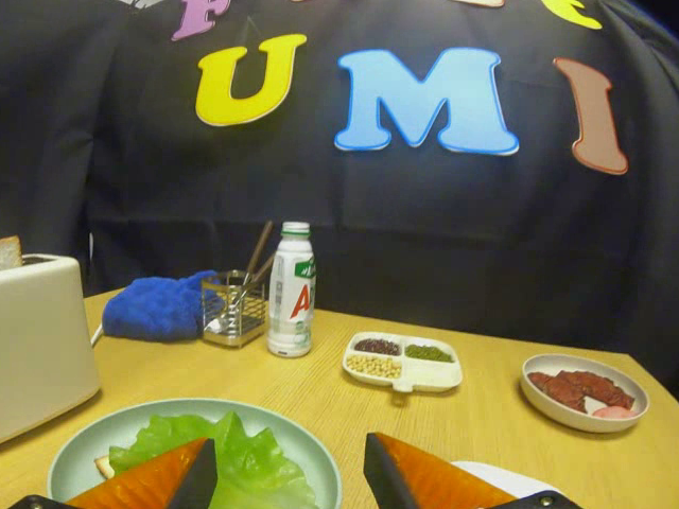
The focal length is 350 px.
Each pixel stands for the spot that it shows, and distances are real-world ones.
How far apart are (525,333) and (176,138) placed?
0.962 m

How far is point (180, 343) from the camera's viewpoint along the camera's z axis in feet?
1.562

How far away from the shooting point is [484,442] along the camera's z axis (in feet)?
0.882

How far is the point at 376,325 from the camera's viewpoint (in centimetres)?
63.5

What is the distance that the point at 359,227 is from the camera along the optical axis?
671 mm

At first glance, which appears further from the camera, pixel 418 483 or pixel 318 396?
pixel 318 396

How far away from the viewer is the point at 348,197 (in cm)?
67.5

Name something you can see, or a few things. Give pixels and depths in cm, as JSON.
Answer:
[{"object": "white tray", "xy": [504, 478], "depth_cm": 19.8}, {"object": "plate", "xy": [315, 452], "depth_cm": 21.2}, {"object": "table", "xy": [504, 420], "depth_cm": 31.1}, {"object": "greens", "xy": [239, 478], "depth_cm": 16.1}]

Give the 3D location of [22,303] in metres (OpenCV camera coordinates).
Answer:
(-0.256, 0.034, 0.194)

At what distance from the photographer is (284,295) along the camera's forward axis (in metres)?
0.451

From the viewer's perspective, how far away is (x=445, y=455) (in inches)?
9.86

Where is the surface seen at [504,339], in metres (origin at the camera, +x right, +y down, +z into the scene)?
(0.316, 0.169, 0.585)

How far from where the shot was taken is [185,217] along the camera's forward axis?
0.800m

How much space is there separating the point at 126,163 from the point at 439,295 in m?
0.926

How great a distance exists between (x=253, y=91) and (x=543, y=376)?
86.6cm

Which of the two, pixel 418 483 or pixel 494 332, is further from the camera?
pixel 494 332

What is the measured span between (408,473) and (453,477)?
1.6cm

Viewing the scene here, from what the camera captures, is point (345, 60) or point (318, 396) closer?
point (318, 396)
